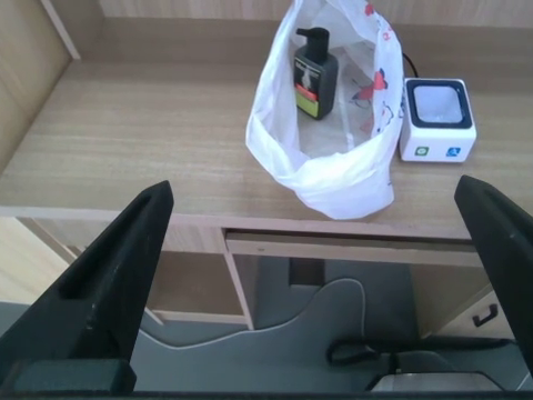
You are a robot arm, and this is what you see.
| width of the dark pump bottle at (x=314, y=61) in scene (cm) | 6.3 |
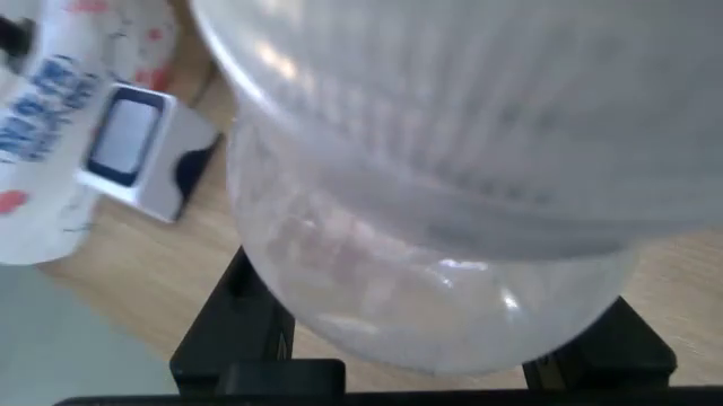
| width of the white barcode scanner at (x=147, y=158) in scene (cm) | 11.0 |
